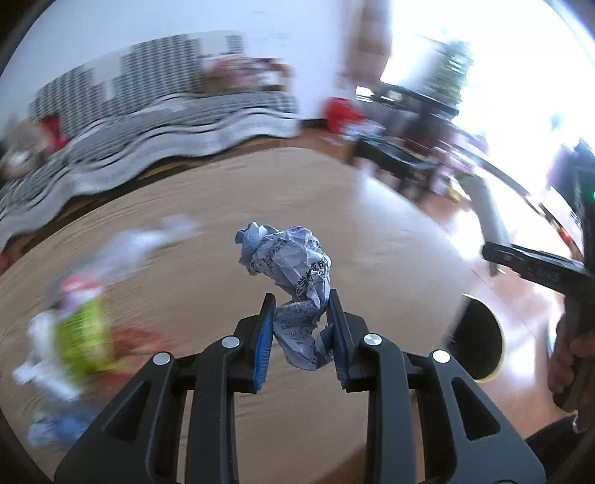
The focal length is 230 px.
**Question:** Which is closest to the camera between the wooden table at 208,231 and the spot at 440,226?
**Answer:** wooden table at 208,231

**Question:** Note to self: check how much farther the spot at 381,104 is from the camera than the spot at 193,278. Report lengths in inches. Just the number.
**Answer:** 71.4

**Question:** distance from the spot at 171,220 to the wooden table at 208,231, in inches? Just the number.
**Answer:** 3.0

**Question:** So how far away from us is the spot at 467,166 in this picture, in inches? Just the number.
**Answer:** 50.1

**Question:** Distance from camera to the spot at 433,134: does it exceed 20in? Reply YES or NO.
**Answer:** YES

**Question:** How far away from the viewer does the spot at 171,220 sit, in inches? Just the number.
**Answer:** 12.8

